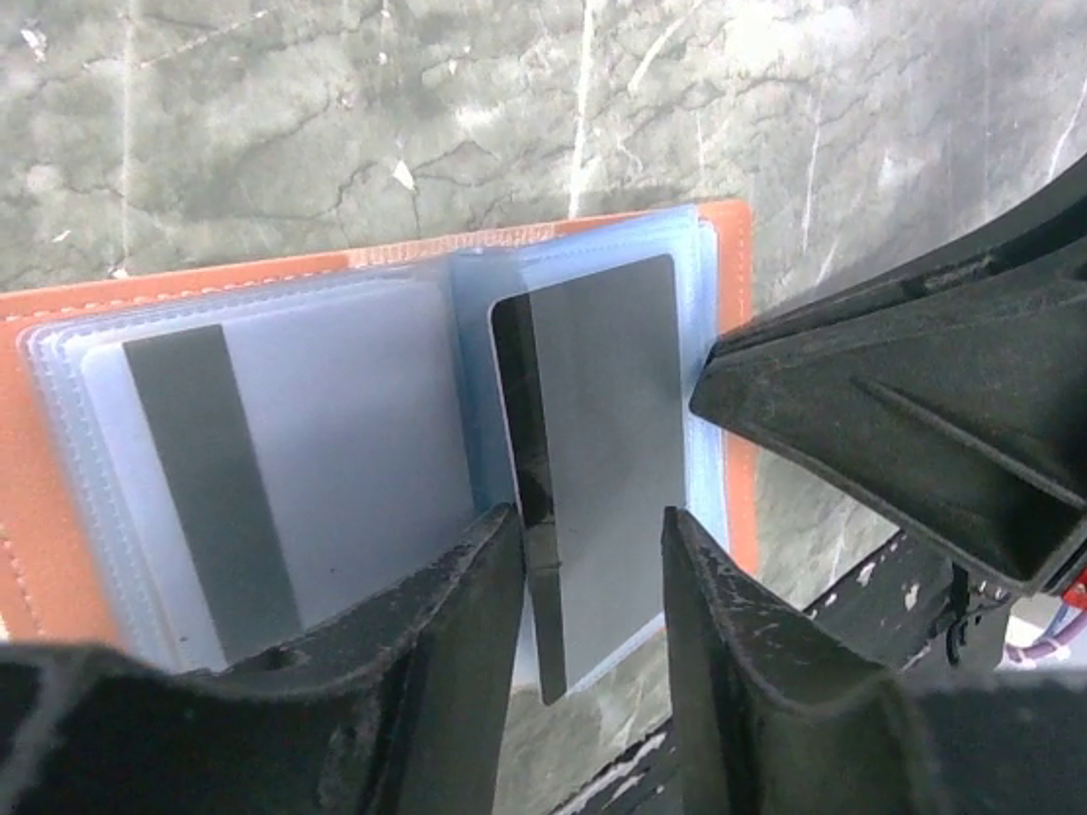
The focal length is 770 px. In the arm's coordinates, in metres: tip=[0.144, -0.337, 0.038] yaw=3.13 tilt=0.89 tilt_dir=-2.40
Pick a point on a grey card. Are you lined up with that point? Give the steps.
Grey card: pixel (610, 448)
Spot straight below the gripper: (630, 529)
Offset right in the image ≈ 0.008 m (measured parallel to the ground, though from here the point appears left of the landing spot)
Offset up in the image ≈ 0.011 m
Image right, in the arm's axes = (cos(yaw), sin(yaw)) = (cos(3.13), sin(3.13)) = (-1.000, 0.012)
Image up, in the arm's axes = (-sin(yaw), cos(yaw)) = (-0.012, -1.000)
Move = offset right × image right + offset up × image up = 0.008 × (-1.000, 0.012) + 0.011 × (-0.012, -1.000) = (-0.008, -0.011) m
Target = tip + move = (0.144, -0.337) + (-0.008, -0.011) = (0.136, -0.348) m
Distance to move = √((-0.008)² + (-0.011)²) = 0.014 m
Lined up (within 0.02 m)? 0.014 < 0.02, so yes
